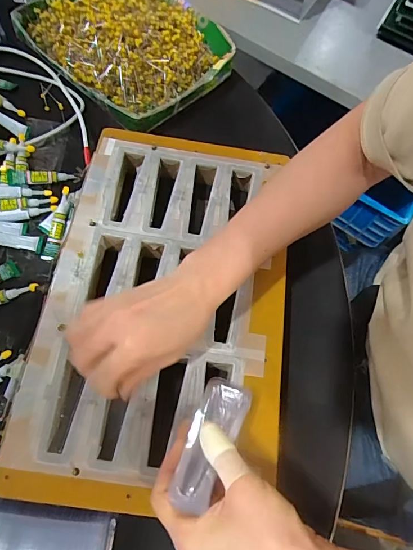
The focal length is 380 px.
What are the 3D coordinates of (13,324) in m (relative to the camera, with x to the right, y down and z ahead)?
(-0.196, 0.051, 0.387)

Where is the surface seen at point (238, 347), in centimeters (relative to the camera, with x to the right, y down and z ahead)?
(3.0, 6.8, 36.0)

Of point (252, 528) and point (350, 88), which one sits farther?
point (350, 88)

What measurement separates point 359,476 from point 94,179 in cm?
44.1

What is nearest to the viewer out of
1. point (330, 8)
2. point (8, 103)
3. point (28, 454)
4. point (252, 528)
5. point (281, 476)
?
point (252, 528)

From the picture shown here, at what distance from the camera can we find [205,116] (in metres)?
0.536

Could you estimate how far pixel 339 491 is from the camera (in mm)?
355

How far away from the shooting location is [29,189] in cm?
44.2

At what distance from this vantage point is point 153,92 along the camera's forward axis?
0.530m

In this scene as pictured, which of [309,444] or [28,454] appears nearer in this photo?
[28,454]

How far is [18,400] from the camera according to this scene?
324 mm

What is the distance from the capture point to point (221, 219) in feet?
1.368

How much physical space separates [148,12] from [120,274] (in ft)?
1.288

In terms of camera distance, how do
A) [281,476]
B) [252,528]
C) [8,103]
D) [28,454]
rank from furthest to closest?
[8,103] > [281,476] > [28,454] > [252,528]

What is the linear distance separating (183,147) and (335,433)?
13.93 inches

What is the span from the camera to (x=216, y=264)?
318 millimetres

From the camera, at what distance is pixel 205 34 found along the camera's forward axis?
1.840 ft

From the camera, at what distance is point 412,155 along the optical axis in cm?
28.9

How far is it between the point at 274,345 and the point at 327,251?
0.513 feet

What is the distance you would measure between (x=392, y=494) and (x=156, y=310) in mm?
339

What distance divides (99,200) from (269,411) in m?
0.275

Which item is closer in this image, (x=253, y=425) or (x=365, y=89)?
(x=253, y=425)

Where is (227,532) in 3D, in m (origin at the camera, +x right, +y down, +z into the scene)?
(0.012, 0.157, 0.230)
